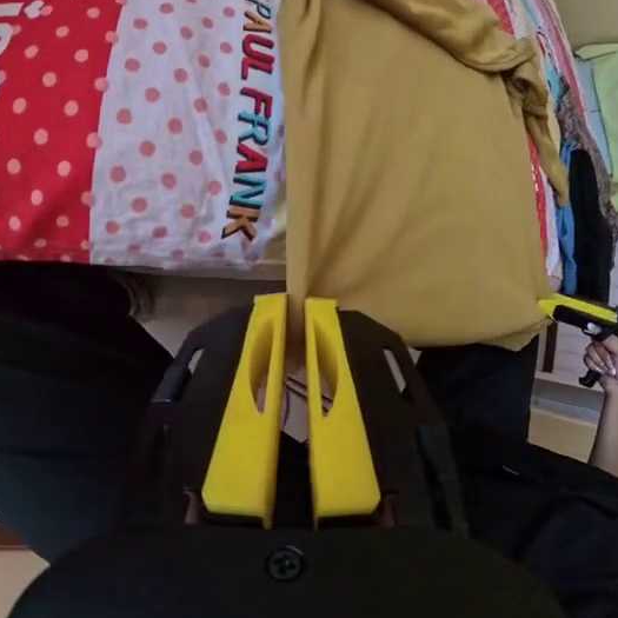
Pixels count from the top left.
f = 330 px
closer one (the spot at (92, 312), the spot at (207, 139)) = spot at (207, 139)
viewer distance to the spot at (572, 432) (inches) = 44.4
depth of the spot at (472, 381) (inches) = 15.5
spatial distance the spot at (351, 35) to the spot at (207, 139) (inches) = 5.5
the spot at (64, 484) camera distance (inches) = 5.1
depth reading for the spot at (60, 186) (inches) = 4.7
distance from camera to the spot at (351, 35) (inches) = 7.4
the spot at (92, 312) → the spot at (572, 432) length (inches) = 66.5
